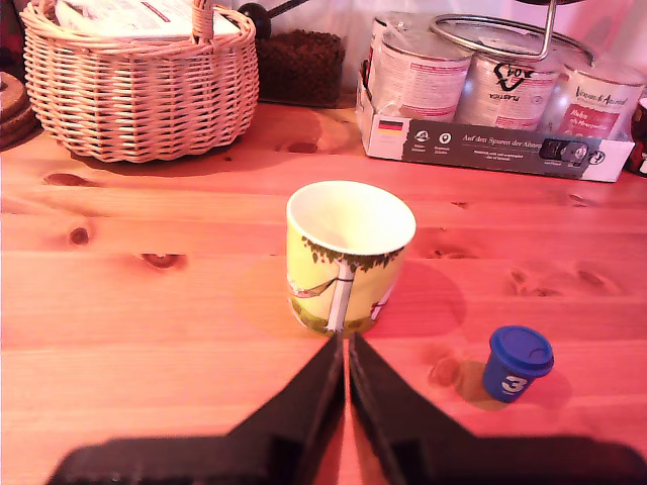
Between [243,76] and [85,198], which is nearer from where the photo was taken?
[85,198]

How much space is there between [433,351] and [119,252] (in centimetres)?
24.6

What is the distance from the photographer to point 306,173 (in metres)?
0.488

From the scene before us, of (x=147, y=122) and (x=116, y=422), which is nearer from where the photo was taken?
(x=116, y=422)

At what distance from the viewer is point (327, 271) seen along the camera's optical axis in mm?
271

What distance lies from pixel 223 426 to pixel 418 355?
0.134 m

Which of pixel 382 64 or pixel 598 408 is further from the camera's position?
pixel 382 64

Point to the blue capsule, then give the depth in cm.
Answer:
(516, 362), 26.5 cm

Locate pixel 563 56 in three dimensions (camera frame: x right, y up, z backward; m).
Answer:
(0.274, 0.221, -0.530)

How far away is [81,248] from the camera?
352mm

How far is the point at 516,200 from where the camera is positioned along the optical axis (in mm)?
497

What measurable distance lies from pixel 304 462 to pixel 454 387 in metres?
0.247

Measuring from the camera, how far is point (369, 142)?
521 millimetres

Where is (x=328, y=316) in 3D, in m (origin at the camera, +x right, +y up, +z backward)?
(0.001, -0.046, -0.298)

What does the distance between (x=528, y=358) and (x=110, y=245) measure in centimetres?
30.8

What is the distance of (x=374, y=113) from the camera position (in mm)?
508

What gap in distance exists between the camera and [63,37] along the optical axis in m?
0.356

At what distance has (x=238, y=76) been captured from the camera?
1.491 feet

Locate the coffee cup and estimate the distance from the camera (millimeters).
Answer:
(350, 255), 260 millimeters
